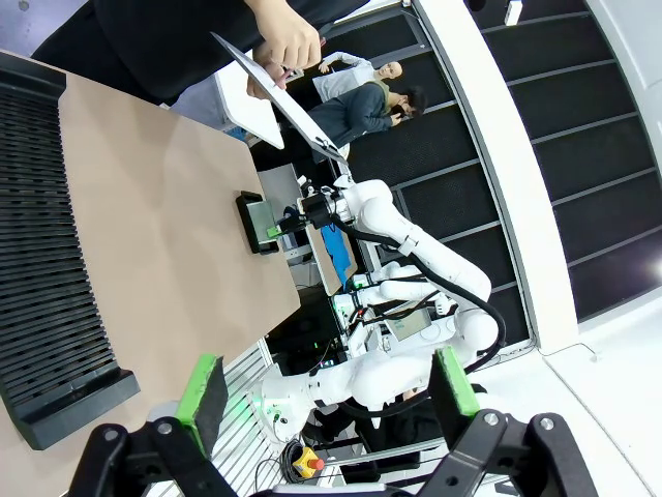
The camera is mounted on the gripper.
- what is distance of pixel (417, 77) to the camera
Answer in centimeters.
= 457.1
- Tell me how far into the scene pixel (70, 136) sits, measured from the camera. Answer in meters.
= 0.467
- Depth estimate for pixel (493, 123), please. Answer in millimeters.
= 4190
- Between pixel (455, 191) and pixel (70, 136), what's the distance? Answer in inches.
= 187.6
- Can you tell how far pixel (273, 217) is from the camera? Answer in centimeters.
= 120.1
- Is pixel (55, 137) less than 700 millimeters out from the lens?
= yes
